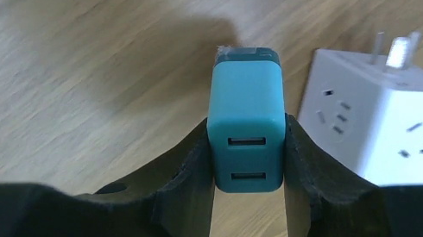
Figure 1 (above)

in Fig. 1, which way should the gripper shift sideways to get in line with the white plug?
Right.
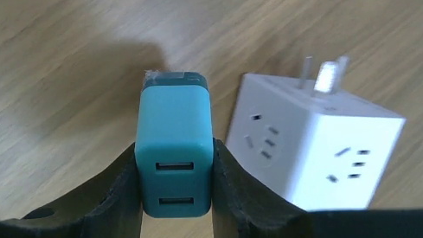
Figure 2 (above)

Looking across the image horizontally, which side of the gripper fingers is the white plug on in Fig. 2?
Right.
